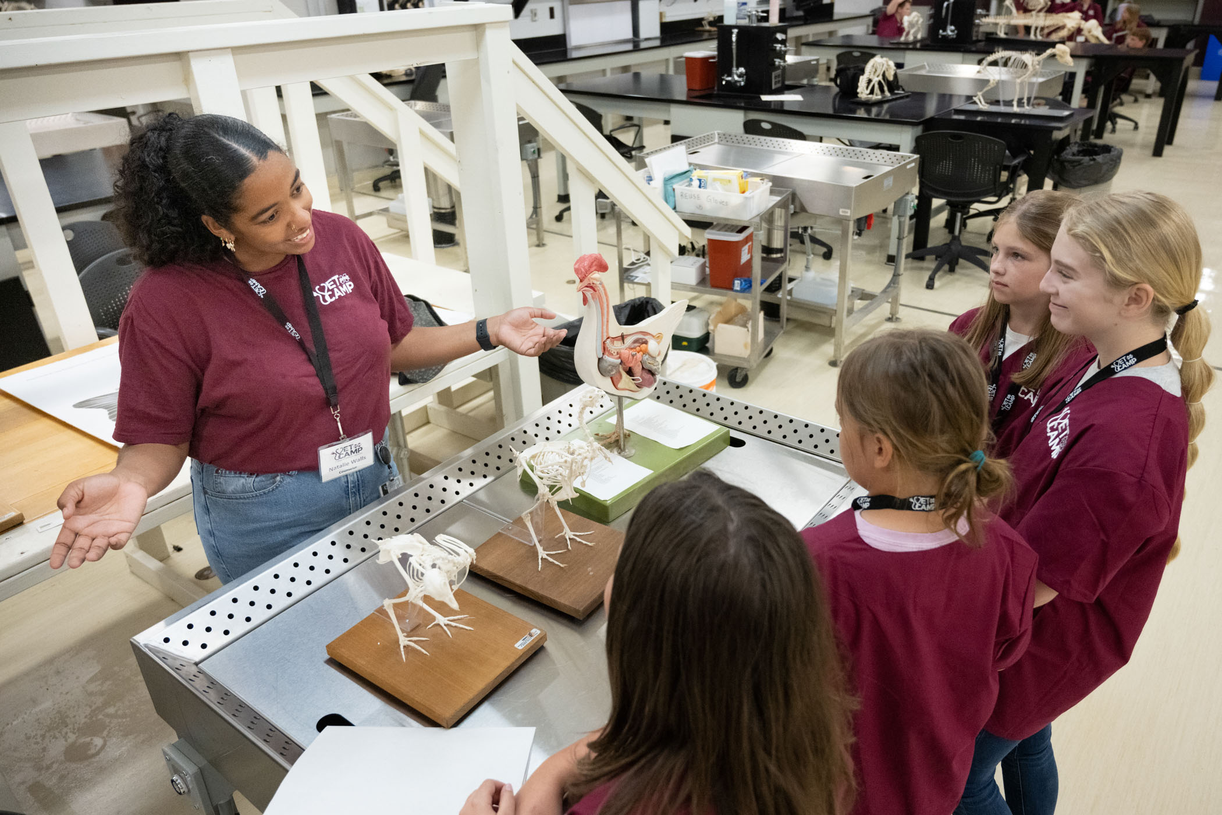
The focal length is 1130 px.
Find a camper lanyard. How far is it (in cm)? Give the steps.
Pixel: (314, 331)
Edges: (253, 277), (346, 436)
Span in the image = √((346 - 253)² + (436 - 277)²) = 184 px
Real span ≈ 31.5 cm
Distance = focal length × real span / span in the image = 1130 × 31.5 / 184 = 193.5 cm
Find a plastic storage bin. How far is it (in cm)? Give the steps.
Pixel: (723, 202)
Edges: (675, 202), (767, 202)
Span in the image = 767 - 675 = 92 px
Real span ≈ 31.5 cm
Distance = focal length × real span / span in the image = 1130 × 31.5 / 92 = 386.9 cm
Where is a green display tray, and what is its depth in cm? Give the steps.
Pixel: (646, 460)
Edges: (532, 494), (727, 438)
Span in the image = √((727 - 532)² + (494 - 438)²) = 203 px
Real span ≈ 37.7 cm
Distance = focal length × real span / span in the image = 1130 × 37.7 / 203 = 209.9 cm
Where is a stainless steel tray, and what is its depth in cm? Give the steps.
Pixel: (810, 170)
Edges: (644, 153), (915, 184)
Span in the image = √((915 - 644)² + (184 - 153)²) = 273 px
Real span ≈ 103.6 cm
Distance = focal length × real span / span in the image = 1130 × 103.6 / 273 = 428.8 cm
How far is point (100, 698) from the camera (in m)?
2.70
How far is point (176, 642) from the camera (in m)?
1.76
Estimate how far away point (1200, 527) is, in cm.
315.4
